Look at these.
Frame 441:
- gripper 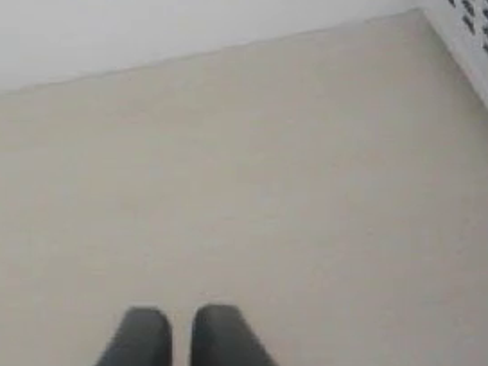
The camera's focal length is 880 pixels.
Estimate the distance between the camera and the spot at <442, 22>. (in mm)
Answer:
526
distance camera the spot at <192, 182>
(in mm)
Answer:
517
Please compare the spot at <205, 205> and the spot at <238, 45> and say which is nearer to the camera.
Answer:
spot at <205, 205>
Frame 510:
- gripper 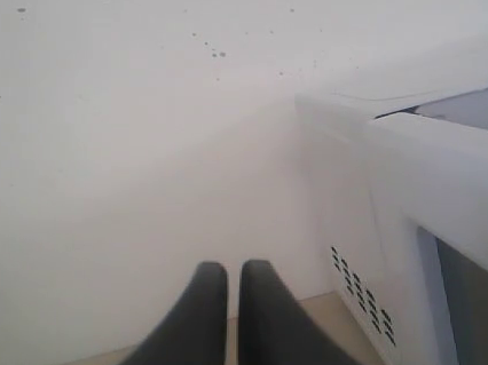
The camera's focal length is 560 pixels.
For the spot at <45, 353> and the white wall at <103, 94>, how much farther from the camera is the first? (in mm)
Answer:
92
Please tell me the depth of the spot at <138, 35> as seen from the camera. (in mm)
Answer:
523
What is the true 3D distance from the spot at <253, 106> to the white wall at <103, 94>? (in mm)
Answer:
146
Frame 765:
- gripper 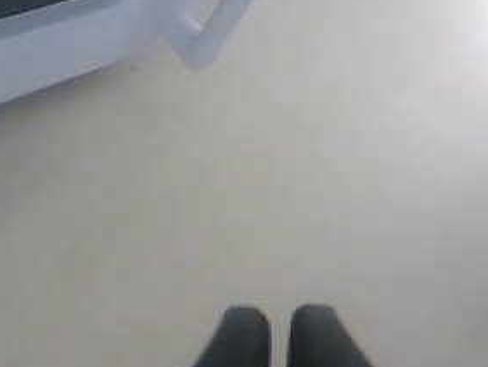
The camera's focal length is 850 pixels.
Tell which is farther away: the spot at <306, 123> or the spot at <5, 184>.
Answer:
spot at <306, 123>
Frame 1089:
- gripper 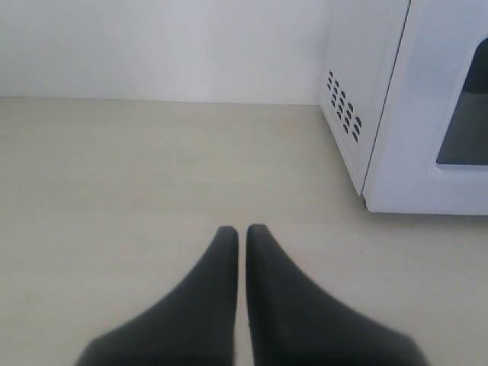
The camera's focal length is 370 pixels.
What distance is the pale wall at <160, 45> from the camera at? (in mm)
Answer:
564
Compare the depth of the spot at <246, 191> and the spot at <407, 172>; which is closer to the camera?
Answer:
spot at <407, 172>
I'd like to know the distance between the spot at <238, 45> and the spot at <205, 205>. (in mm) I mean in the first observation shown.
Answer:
173
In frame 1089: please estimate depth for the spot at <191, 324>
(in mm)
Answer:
62
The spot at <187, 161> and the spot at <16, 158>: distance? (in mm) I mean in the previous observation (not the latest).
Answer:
95
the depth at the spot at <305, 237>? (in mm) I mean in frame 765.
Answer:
495
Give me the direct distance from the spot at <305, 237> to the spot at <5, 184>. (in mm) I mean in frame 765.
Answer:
169
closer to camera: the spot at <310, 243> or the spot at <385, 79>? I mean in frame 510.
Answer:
spot at <385, 79>
